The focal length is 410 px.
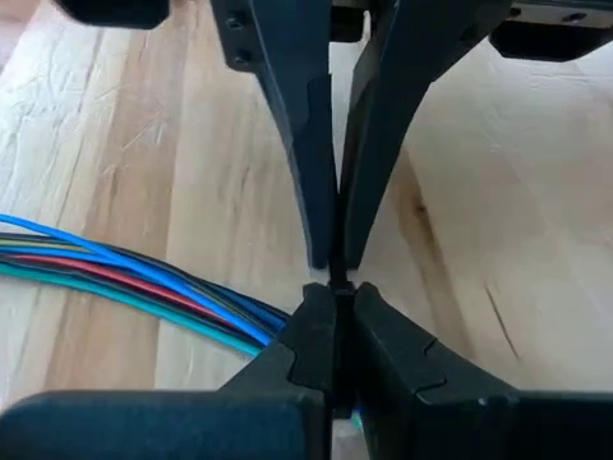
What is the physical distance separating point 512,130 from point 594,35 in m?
0.039

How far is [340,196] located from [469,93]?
100 mm

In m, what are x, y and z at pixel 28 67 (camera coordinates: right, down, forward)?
(-0.133, -0.078, 0.194)

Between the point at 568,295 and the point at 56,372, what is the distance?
0.146 metres

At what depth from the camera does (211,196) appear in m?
0.145

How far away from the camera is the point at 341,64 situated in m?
0.183

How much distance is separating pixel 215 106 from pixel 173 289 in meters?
0.088

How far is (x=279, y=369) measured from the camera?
0.063 metres

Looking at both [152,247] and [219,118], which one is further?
[219,118]

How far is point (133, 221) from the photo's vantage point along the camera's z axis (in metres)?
0.139

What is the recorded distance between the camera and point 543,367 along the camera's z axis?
109mm

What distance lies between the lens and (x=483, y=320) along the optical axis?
0.384ft

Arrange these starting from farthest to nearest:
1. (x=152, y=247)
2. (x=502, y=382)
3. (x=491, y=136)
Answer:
(x=491, y=136)
(x=152, y=247)
(x=502, y=382)

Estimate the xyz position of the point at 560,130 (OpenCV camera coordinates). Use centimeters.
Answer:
(9.9, -3.9, 16.3)

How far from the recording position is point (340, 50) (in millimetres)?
189

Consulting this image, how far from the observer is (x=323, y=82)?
0.331 feet

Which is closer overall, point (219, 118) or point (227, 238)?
point (227, 238)
